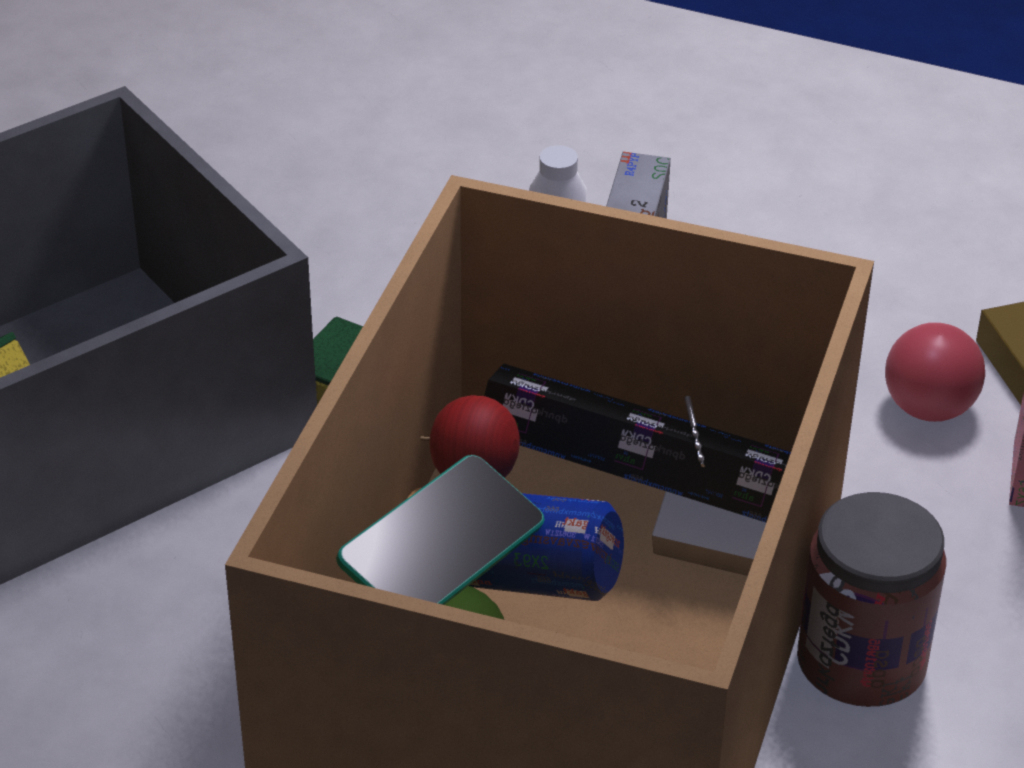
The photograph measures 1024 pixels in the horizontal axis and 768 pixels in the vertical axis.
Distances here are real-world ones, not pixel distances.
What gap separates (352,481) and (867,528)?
336 mm

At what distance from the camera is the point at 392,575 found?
4.835ft

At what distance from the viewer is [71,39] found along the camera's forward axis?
7.201ft

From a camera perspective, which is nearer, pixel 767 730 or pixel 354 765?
pixel 354 765

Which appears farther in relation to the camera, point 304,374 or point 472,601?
point 304,374

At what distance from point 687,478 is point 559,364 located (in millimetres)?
150

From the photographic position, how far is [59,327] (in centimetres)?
188.4

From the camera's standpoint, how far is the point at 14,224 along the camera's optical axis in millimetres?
1837

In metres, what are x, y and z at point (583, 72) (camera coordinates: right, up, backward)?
(0.064, 0.281, -2.163)

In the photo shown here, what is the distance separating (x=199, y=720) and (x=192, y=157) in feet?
1.419

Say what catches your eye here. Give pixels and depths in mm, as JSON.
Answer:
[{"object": "phone", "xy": [443, 534], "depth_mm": 1509}]

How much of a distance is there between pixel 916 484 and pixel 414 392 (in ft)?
1.260

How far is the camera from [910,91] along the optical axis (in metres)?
2.145

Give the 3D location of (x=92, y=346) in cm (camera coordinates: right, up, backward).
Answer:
(-28.2, 2.5, -161.1)

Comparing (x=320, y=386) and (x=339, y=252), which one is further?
(x=339, y=252)

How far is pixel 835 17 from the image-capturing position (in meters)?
3.901

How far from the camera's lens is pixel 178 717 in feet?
5.216

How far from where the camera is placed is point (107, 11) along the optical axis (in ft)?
7.318
